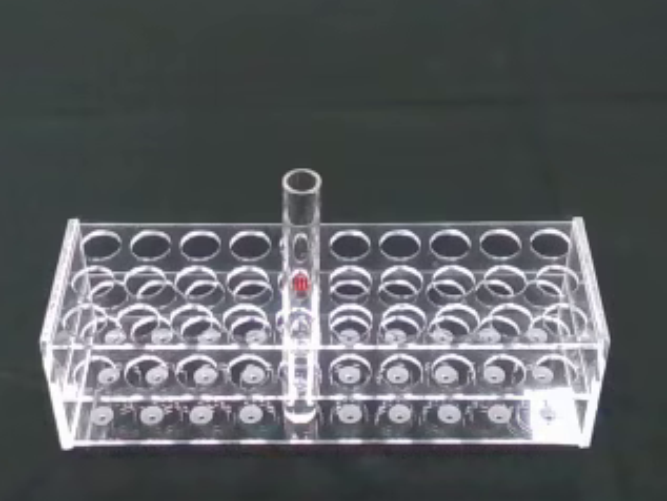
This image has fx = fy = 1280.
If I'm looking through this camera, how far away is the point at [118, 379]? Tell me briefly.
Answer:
The camera is 61.5 centimetres from the point at [118, 379].
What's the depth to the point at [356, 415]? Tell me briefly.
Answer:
The depth is 62.3 centimetres.
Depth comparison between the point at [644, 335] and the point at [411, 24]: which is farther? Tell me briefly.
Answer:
The point at [411, 24], it's more distant.
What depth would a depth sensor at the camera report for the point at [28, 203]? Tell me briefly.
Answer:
It's roughly 74.6 centimetres from the lens.
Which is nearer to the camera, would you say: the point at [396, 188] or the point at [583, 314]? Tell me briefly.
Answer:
It looks like the point at [583, 314] is nearer.
